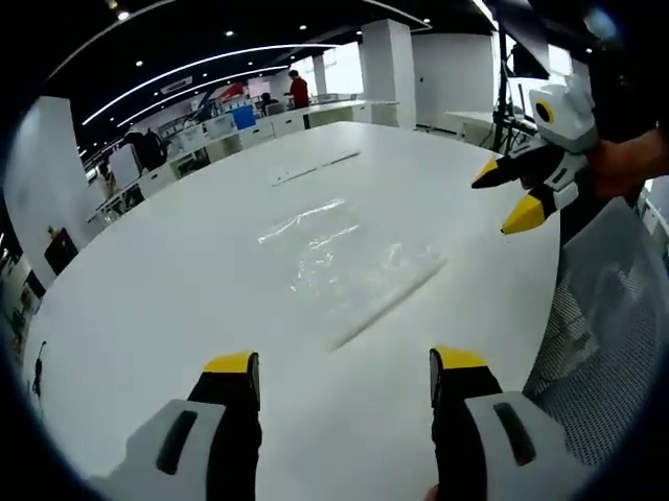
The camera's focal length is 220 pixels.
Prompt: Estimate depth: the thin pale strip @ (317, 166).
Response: 22.3 inches

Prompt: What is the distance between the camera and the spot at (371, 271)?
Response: 10.5 inches

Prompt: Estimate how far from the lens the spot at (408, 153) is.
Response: 23.8 inches

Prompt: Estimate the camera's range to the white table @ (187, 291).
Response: 10.4 inches

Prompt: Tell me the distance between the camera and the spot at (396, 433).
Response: 5.0 inches

